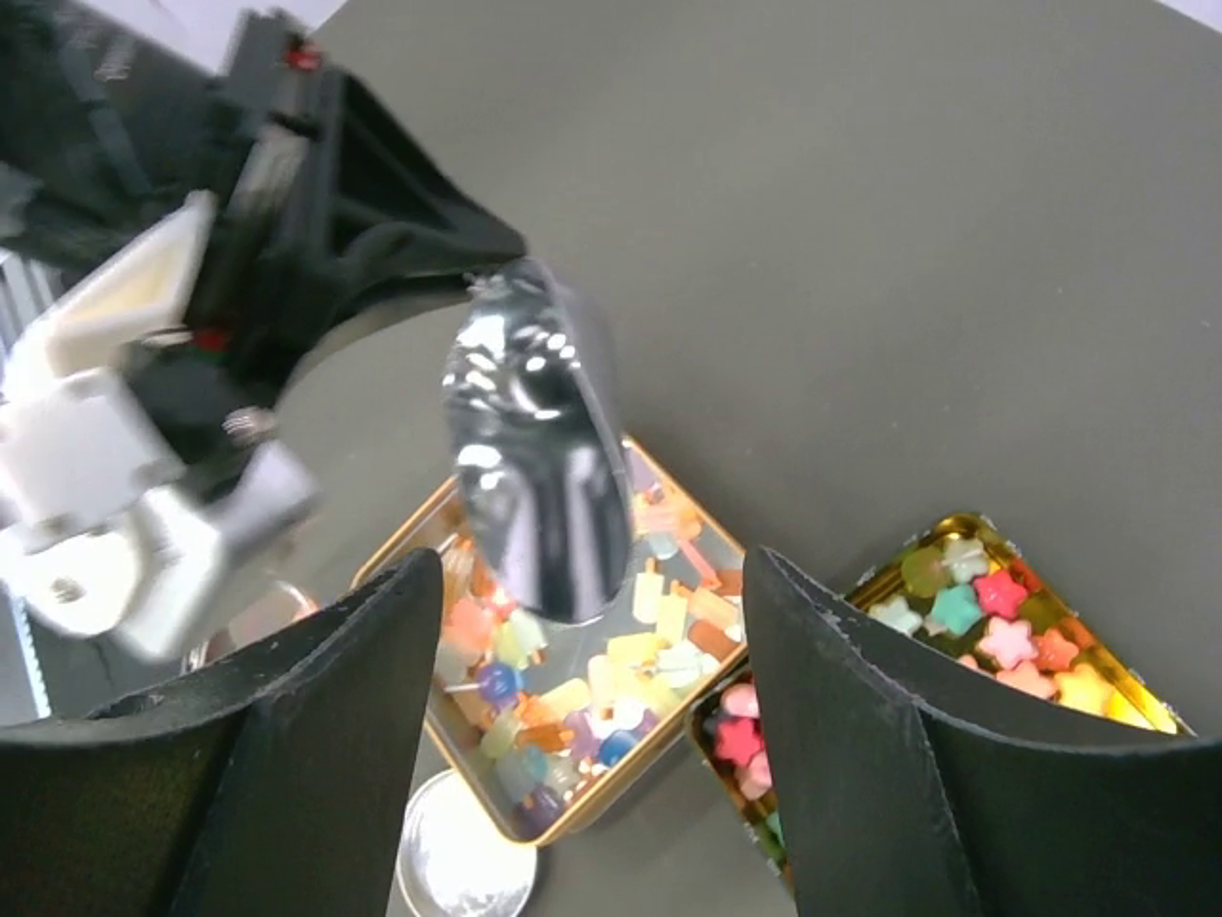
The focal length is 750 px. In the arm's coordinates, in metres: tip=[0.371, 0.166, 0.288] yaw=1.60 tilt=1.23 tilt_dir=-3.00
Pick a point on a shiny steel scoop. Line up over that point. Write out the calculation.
Shiny steel scoop: pixel (531, 539)
Where the gripper would land: (633, 591)
Error right in the image ~ -0.024 m
Error up in the image ~ 0.013 m
Image right, in the arm's axes = (cos(yaw), sin(yaw)) = (cos(1.60), sin(1.60)) = (-0.029, 1.000)
Image up, in the arm's axes = (-sin(yaw), cos(yaw)) = (-1.000, -0.029)
Move = error right * image right + error up * image up = -0.024 * (-0.029, 1.000) + 0.013 * (-1.000, -0.029) = (-0.012, -0.024) m
New position = tip + move = (0.371, 0.166) + (-0.012, -0.024) = (0.359, 0.142) m
Length of the move = sqrt((-0.012)**2 + (-0.024)**2) = 0.027 m
Lined up before the move (within 0.02 m)? 0.027 >= 0.02, so no
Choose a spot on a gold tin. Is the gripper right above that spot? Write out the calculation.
Gold tin: pixel (434, 526)
Where the gripper would land: (633, 591)
Error right in the image ~ -0.189 m
Error up in the image ~ 0.087 m
Image right, in the arm's axes = (cos(yaw), sin(yaw)) = (cos(1.60), sin(1.60)) = (-0.029, 1.000)
Image up, in the arm's axes = (-sin(yaw), cos(yaw)) = (-1.000, -0.029)
Move = error right * image right + error up * image up = -0.189 * (-0.029, 1.000) + 0.087 * (-1.000, -0.029) = (-0.082, -0.192) m
New position = tip + move = (0.371, 0.166) + (-0.082, -0.192) = (0.289, -0.026) m
Length of the move = sqrt((-0.082)**2 + (-0.192)**2) = 0.209 m
Lined up (within 0.02 m)? 0.209 >= 0.02, so no
